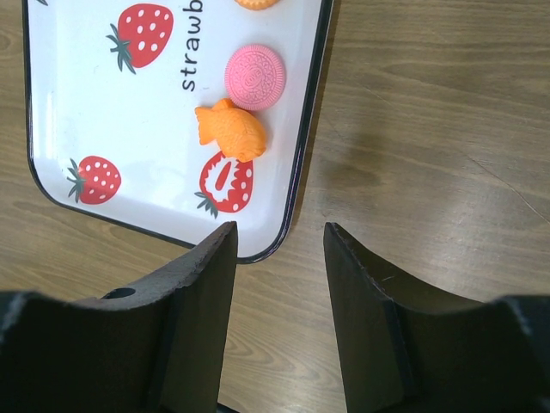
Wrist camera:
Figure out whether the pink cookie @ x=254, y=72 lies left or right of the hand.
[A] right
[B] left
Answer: B
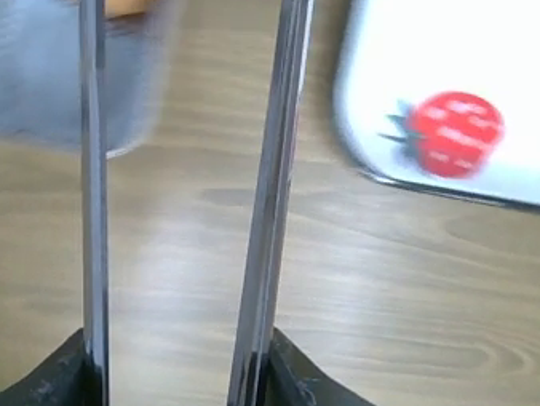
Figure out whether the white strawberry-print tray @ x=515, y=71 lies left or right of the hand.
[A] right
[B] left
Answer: A
